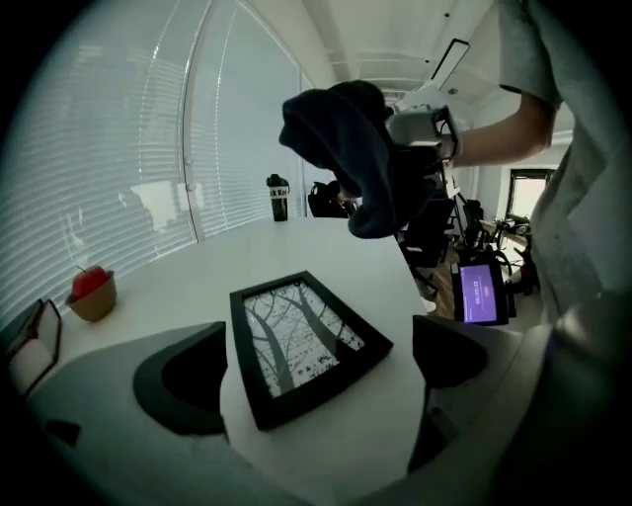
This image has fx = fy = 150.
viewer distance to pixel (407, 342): 11.3 cm
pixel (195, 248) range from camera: 38.8 cm
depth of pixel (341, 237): 41.1 cm
